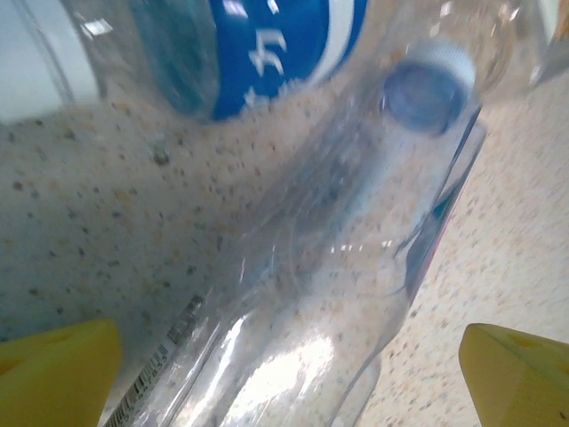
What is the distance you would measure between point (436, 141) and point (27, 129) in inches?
7.03

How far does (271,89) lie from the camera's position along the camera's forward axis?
3.43 inches

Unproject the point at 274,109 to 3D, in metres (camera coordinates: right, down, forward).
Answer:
(-0.004, -0.041, 0.137)

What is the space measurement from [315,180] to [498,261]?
138 mm

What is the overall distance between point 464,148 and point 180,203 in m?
0.163

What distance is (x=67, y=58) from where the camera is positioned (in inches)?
2.61

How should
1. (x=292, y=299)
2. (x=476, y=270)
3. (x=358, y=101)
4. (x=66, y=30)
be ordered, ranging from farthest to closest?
(x=476, y=270) > (x=358, y=101) > (x=292, y=299) > (x=66, y=30)

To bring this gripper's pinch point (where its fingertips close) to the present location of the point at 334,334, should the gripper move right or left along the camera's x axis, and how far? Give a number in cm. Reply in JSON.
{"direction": "right", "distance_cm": 2.0}

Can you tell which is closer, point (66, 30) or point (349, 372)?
point (66, 30)

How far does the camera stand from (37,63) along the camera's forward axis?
0.211 ft

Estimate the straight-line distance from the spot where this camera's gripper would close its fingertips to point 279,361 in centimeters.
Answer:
4.4

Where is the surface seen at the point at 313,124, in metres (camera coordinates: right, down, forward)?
(0.012, -0.037, 0.146)

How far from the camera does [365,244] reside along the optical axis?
6.15 inches

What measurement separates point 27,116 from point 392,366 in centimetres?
16.4

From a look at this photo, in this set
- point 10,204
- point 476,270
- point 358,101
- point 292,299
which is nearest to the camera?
point 10,204

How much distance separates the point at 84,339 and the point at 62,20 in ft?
0.218

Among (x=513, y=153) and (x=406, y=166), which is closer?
(x=406, y=166)

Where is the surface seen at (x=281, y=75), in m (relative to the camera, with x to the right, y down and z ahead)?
(-0.001, -0.034, 0.085)

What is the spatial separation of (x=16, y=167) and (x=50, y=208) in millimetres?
14

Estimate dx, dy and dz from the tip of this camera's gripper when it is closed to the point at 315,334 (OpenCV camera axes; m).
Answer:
(0.011, 0.015, 0.047)

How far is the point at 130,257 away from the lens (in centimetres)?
10.8

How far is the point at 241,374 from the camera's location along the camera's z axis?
12.4 cm

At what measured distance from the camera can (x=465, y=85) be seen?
12.5 cm

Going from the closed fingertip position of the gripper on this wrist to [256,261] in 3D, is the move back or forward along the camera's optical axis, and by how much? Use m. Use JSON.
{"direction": "forward", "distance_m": 0.036}

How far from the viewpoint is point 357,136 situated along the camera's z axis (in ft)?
0.517

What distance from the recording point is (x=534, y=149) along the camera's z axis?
9.28 inches

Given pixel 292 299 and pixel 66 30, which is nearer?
pixel 66 30
